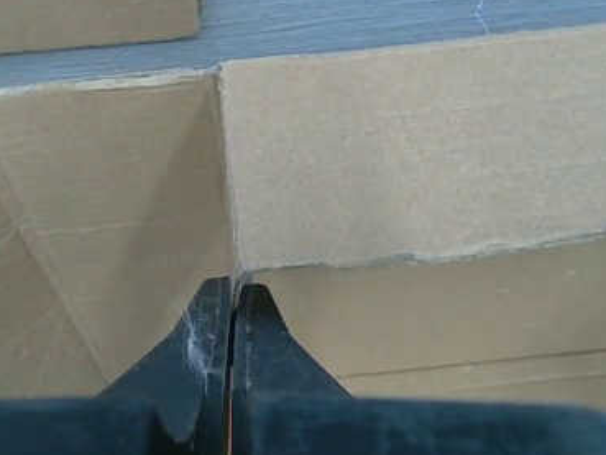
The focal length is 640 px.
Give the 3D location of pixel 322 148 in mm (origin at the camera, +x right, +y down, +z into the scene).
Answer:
(4, -16, 129)

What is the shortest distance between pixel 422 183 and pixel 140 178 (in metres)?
0.071

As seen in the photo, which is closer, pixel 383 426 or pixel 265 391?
pixel 383 426

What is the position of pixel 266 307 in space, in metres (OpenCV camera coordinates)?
(-0.007, 0.016, 0.125)

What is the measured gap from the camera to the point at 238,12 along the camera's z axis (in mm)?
352

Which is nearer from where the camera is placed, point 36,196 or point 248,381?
point 248,381

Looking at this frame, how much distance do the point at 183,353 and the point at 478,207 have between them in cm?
6.1

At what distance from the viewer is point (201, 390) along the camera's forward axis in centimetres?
8.5

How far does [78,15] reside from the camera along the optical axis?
12.71 inches

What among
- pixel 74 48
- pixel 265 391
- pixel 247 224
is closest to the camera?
pixel 265 391

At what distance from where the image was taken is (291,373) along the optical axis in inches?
3.64

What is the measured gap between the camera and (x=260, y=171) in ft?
0.413

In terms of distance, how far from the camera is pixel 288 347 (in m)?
0.104

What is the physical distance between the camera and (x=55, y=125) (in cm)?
14.4

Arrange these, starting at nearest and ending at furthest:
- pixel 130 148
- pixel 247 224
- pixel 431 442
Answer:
1. pixel 431 442
2. pixel 247 224
3. pixel 130 148

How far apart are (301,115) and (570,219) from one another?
0.054 m

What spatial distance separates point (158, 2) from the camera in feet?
1.056

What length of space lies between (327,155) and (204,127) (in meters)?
0.036

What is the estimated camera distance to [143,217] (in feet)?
0.547

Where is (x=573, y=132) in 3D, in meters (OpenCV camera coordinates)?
(0.053, -0.019, 0.131)

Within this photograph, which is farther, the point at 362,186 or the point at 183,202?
the point at 183,202

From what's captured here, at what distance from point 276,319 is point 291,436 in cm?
8.0

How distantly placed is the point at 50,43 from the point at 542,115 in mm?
286
